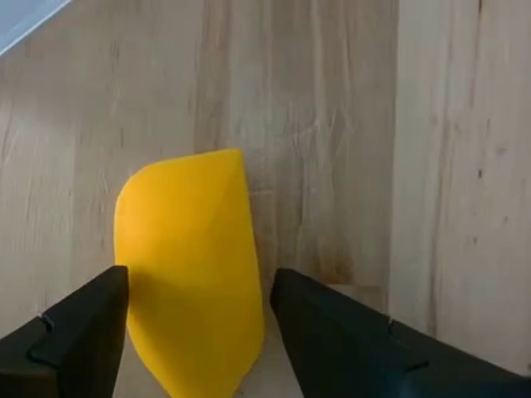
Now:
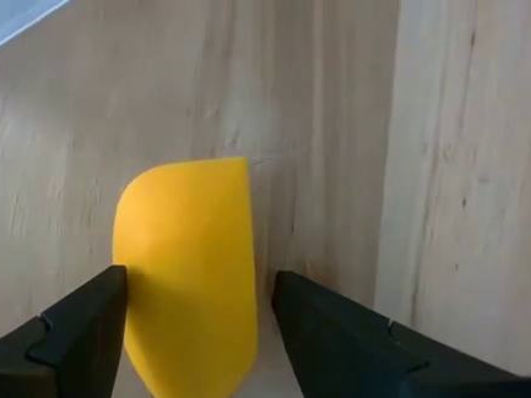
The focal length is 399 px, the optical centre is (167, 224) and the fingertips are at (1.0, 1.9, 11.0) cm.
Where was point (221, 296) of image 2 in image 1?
[225, 293]
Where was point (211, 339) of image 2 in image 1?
[216, 332]
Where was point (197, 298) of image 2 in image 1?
[201, 295]
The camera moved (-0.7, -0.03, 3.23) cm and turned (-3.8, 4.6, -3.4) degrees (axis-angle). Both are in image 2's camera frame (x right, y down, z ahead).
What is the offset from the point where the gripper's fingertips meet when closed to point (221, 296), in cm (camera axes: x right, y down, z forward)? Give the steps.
In image 1: (225, 293)
Lens distortion: small
With the camera's turn undone = (225, 293) rotated by (3.8, -4.6, 3.4) degrees = (189, 268)
Disparity in x = 189 − 221 = -32 px
Pixels from centre = 189 − 167 = 22 px
Depth = (focal length × move right − pixels from centre × move ahead) ÷ disparity = (399 × (-0.7) − 22 × 3.23) ÷ (-32) = (-279.3 − 71.06) ÷ (-32) = -350.36 ÷ (-32) = 10.9 cm
Right of the camera = (x − centre x) × depth ÷ focal length = (221 − 167) × 10.9 ÷ 399 = 1.5 cm
Down from the camera = (y − centre y) × depth ÷ focal length = (296 − 224) × 10.9 ÷ 399 = 2.0 cm
From the fingertips = (right, down, depth) − fingertips = (1.5, 2.0, 10.9) − (1.0, 1.9, 11.0) = (0.5, 0.1, -0.1) cm
Between the fingers? yes
